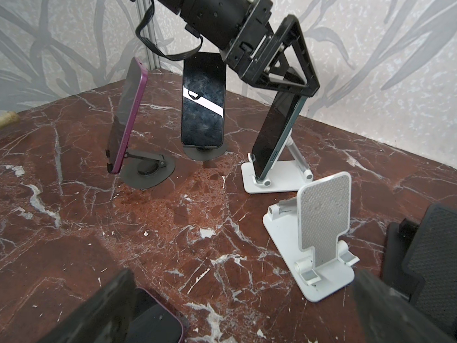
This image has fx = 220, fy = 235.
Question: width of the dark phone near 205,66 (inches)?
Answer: It's about 2.7 inches across.

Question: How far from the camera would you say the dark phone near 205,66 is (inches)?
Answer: It's 14.3 inches away.

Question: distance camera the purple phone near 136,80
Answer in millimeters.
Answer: The purple phone near 136,80 sits about 279 millimeters away.

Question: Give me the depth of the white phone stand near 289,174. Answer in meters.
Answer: 0.365 meters from the camera.

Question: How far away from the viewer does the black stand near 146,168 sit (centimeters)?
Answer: Approximately 36.6 centimeters.

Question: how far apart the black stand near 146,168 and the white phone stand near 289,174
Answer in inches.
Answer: The distance is about 9.4 inches.

